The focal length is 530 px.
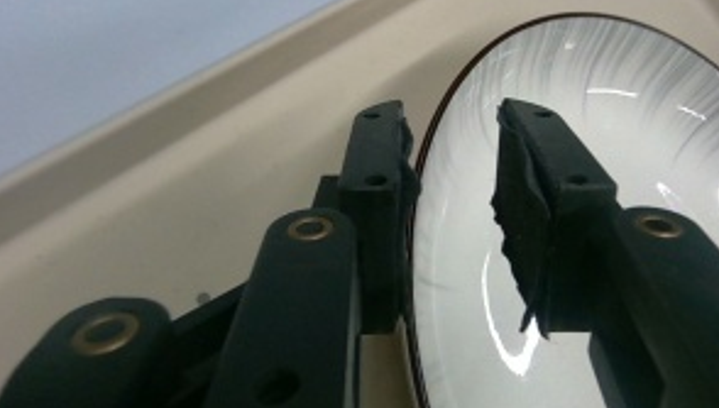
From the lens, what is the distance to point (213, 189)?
0.133m

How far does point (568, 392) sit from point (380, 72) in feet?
0.362

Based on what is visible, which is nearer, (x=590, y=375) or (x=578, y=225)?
(x=578, y=225)

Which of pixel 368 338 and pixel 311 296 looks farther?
pixel 368 338

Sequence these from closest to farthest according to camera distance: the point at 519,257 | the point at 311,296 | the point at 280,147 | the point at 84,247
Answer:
the point at 311,296 → the point at 519,257 → the point at 84,247 → the point at 280,147

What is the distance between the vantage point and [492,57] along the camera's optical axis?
0.138 m

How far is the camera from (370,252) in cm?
8.7

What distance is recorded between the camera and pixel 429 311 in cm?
13.9

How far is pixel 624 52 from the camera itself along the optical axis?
0.166 meters

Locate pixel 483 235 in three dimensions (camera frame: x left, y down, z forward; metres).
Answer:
(-0.037, 0.009, 0.156)

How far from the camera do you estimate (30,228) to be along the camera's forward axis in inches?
4.57

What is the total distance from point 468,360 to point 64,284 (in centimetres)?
9.7

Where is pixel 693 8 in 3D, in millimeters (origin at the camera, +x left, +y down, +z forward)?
(-167, -98, 244)

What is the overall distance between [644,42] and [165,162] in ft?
0.497

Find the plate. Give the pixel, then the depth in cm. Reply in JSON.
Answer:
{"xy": [656, 194], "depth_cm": 18.4}

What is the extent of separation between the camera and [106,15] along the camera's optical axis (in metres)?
0.136

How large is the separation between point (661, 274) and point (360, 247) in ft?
0.144

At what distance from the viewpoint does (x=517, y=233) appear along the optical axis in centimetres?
9.8
